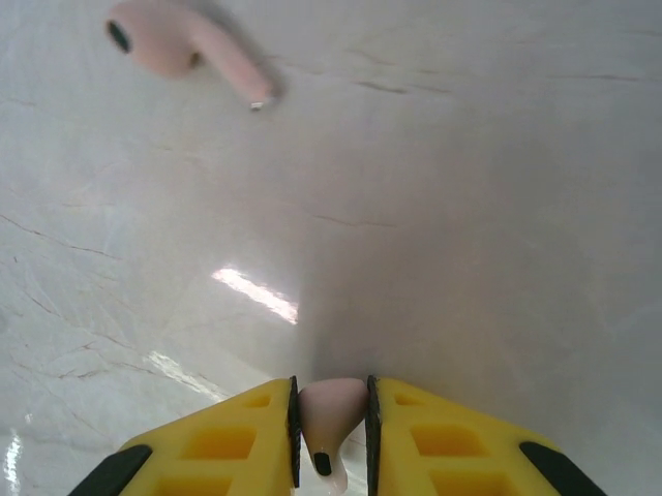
[request] How far away from the viewer does point [518, 308] sit (cm)?
[reply] 7.9 cm
[request] Along the viewing direction, how far away is point [621, 69] (cm)?
[reply] 6.3 cm
[request] Say the depth of point [77, 179]. Use cm.
[reply] 10.3 cm
